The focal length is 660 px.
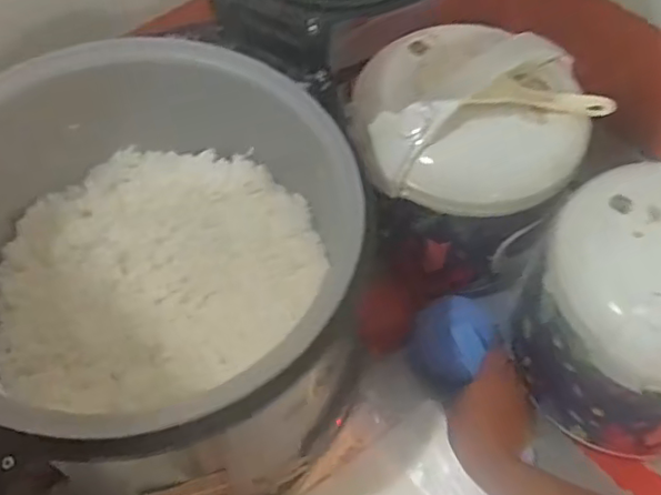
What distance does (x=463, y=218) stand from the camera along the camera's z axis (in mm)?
702

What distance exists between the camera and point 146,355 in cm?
62.5

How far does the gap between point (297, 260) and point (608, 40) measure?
0.525m

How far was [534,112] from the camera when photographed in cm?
68.2

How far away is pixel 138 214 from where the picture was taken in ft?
2.235

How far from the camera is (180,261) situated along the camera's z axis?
2.218ft

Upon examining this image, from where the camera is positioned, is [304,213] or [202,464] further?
[304,213]

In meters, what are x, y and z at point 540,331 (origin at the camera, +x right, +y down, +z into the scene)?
(0.211, 0.085, 0.658)

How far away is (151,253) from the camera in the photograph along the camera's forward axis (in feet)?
2.227

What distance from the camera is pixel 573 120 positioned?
2.195ft

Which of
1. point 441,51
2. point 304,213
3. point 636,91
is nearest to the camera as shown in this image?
point 304,213

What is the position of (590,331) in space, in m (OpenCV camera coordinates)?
(0.228, 0.074, 0.573)

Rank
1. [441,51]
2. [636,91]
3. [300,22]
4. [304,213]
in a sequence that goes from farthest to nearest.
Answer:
[636,91] → [441,51] → [304,213] → [300,22]

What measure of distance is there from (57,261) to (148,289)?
90mm

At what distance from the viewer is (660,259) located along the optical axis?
58.5cm

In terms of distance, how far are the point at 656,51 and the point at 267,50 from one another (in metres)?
0.530

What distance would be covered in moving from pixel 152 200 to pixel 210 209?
0.201 feet

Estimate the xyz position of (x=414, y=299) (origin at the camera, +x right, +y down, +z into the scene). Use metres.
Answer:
(0.098, 0.061, 0.765)

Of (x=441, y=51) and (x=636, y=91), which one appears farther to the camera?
(x=636, y=91)

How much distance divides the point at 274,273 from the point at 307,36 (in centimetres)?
21.7

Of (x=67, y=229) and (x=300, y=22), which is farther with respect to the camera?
(x=67, y=229)

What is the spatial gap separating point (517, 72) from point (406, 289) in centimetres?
26.5

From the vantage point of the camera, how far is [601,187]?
0.652 m
